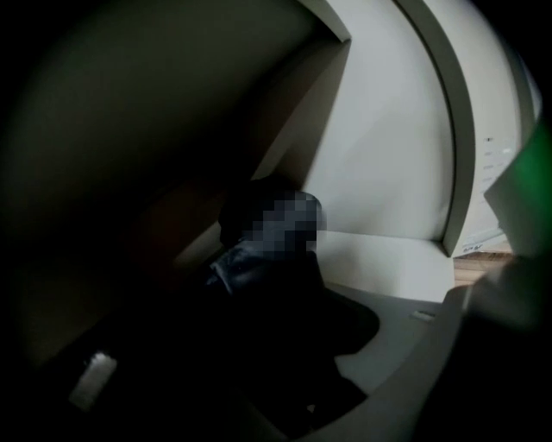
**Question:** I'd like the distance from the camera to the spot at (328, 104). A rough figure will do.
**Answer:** 9 cm.

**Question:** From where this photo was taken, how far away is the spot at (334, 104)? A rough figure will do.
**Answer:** 9 cm.

